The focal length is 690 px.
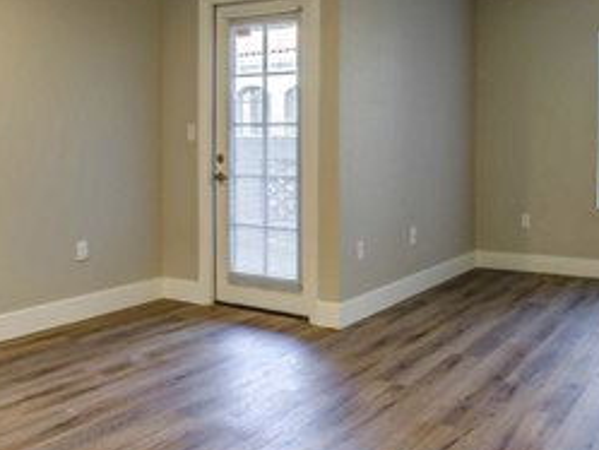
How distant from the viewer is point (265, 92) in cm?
481

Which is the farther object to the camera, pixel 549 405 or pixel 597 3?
pixel 597 3

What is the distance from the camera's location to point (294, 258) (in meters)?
4.79

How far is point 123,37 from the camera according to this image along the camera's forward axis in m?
4.98

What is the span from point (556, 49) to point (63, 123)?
3.89m

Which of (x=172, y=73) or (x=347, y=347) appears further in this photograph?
(x=172, y=73)

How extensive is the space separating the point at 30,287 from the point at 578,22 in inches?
179

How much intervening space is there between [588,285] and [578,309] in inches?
30.3

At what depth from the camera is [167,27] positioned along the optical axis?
205 inches

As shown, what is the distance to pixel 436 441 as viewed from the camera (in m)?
2.89

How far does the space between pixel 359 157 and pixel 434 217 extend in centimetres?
125

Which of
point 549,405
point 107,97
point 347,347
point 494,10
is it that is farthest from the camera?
point 494,10

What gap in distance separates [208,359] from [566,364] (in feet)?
6.36

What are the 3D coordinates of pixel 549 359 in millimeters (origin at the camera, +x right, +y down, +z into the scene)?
(1384, 740, 3754)

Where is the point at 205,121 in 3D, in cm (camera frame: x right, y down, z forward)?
(-65, -76, 507)

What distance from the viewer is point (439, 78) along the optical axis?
5.42 m

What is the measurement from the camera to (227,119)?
5.02m

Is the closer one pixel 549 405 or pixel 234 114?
pixel 549 405

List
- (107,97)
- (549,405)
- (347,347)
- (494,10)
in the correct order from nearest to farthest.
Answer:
(549,405)
(347,347)
(107,97)
(494,10)

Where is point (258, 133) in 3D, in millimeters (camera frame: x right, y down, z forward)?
(-265, -651, 4895)

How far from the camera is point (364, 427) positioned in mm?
3060

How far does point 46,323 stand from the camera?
474 centimetres

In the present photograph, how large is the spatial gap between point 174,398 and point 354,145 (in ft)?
6.15
